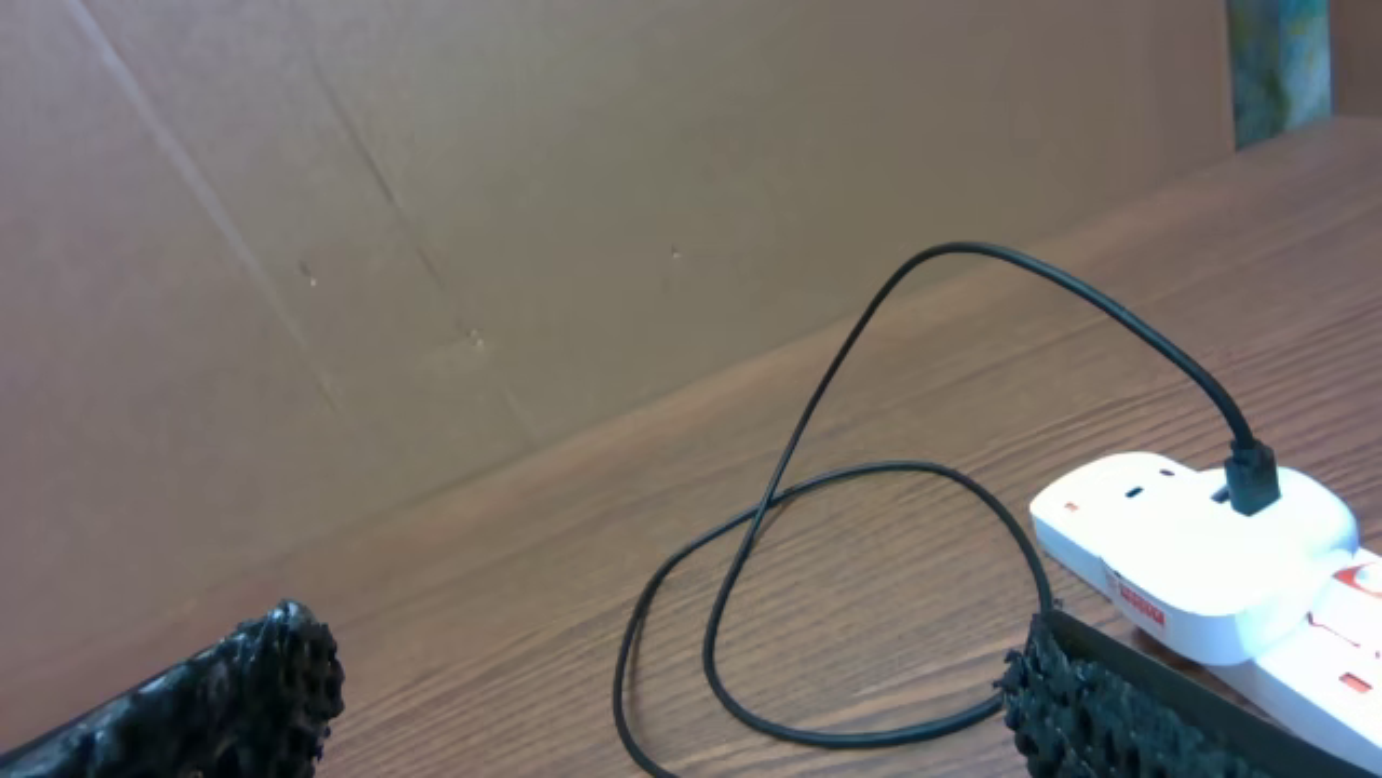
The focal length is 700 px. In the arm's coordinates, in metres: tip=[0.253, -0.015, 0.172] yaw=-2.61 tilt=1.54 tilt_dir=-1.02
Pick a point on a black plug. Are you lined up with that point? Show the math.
Black plug: pixel (1249, 467)
Spot straight below the gripper: below the picture
Gap right in the picture ≈ 0.146 m
Gap up in the picture ≈ 0.120 m
Picture right, in the arm's axes = (cos(yaw), sin(yaw)) = (cos(-2.61), sin(-2.61)) = (-0.862, -0.507)
Picture up, in the arm's axes = (-sin(yaw), cos(yaw)) = (0.507, -0.862)
Move = gap right × picture right + gap up × picture up = 0.146 × (-0.862, -0.507) + 0.120 × (0.507, -0.862) = (-0.065, -0.177) m
Goal = tip + move = (0.253, -0.015) + (-0.065, -0.177) = (0.188, -0.192) m
Distance to move = √((-0.065)² + (-0.177)²) = 0.189 m
Lined up (within 0.02 m)? 0.189 ≥ 0.02, so no
